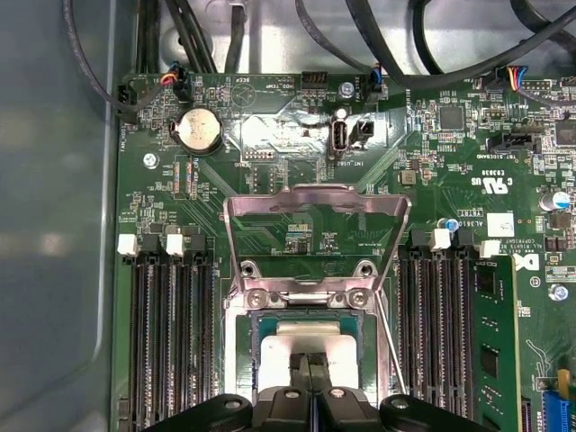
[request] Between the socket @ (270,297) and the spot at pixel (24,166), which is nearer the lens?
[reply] the spot at pixel (24,166)
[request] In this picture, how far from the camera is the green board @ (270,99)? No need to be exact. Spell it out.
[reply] eighteen centimetres
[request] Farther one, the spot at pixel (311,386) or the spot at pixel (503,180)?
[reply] the spot at pixel (503,180)
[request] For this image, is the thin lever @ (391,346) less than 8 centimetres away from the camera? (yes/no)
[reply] no
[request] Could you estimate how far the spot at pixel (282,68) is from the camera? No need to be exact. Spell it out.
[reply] nineteen centimetres
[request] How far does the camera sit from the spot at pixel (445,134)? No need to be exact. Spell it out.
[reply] eighteen centimetres
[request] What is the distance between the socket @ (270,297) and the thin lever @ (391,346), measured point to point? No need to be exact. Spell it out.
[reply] six centimetres
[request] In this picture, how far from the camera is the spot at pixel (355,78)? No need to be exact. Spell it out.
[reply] eighteen centimetres
